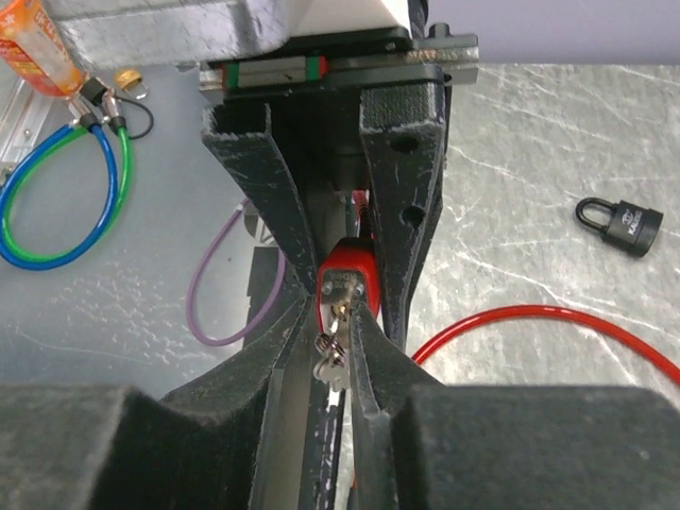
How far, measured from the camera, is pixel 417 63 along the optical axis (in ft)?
0.392

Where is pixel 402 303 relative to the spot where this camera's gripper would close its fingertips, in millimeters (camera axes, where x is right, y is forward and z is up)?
(27, 28, -1)

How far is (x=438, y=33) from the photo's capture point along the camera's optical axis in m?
0.126

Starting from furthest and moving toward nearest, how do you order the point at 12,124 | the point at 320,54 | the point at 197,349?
the point at 12,124, the point at 197,349, the point at 320,54

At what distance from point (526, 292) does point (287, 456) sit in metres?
0.493

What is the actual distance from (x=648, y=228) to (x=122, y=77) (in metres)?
0.755

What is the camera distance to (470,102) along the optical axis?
0.644 metres

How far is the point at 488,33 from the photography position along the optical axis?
0.642 meters

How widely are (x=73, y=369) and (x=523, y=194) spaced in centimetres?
58.9

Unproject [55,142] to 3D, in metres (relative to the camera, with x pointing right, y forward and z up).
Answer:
(-0.414, 0.672, 0.163)

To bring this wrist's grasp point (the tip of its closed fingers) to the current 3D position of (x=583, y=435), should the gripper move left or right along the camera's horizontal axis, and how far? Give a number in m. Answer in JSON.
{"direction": "right", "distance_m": 0.020}

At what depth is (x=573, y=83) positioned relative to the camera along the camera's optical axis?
2.092ft

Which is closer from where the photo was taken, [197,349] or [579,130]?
[197,349]

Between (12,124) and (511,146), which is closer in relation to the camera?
(511,146)

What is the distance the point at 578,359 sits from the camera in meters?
0.493

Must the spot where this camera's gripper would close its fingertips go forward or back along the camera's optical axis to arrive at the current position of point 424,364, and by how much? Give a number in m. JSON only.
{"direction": "forward", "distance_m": 0.360}

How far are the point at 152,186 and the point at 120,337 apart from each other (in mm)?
211

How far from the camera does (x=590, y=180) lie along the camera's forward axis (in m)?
0.576

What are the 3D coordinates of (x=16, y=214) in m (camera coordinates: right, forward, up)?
(-0.454, 0.648, 0.057)

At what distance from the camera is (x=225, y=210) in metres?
0.611

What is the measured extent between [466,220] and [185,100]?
45.3 centimetres

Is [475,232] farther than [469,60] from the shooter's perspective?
Yes

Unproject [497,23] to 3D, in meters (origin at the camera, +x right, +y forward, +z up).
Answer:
(0.219, 0.629, 0.320)

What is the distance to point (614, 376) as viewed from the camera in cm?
48.2

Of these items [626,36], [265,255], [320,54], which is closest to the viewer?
[320,54]

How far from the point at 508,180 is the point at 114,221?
526mm

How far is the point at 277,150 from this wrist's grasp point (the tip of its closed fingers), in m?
0.053
